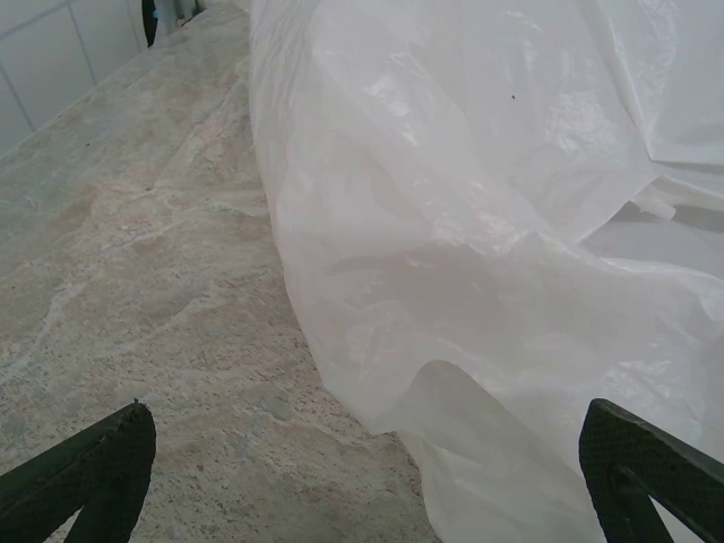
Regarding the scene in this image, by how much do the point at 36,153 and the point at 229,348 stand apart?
18.1 centimetres

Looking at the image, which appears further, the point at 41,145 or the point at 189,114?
the point at 189,114

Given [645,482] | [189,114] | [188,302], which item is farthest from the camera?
[189,114]

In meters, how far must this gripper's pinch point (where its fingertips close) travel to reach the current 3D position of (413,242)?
0.042

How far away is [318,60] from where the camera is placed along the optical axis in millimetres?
118

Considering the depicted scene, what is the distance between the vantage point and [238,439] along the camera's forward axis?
0.456 ft

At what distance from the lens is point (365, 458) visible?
13.6 centimetres

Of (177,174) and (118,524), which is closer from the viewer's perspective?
(118,524)

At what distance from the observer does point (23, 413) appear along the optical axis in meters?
0.141

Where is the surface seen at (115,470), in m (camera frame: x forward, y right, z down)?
(0.082, -0.046, 0.037)

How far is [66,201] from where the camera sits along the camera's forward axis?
8.49 inches

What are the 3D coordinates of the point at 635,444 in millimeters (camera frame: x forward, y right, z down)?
(77, 48, 30)

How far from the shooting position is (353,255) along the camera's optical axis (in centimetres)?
10.9

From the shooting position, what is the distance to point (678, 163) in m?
0.264

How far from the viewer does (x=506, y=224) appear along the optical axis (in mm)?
101

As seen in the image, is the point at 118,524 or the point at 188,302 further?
the point at 188,302

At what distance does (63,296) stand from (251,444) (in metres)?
0.102

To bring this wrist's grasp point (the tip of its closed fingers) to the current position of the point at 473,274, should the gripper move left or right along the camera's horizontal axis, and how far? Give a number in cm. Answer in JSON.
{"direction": "right", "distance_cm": 2.4}

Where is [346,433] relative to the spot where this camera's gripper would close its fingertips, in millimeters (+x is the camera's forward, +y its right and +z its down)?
(46, -6, 18)

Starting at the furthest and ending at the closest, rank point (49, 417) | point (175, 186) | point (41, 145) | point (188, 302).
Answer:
point (41, 145), point (175, 186), point (188, 302), point (49, 417)

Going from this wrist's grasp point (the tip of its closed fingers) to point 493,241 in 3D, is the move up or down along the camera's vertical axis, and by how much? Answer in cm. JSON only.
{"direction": "up", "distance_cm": 4.0}

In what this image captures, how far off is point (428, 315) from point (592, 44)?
21.3 centimetres

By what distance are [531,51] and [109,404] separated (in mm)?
243

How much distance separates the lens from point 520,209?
0.104 m

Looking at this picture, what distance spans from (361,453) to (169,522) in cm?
5.7

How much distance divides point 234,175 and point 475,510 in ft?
0.627

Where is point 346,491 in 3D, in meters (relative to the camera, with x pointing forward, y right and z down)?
(0.130, -0.004, 0.064)
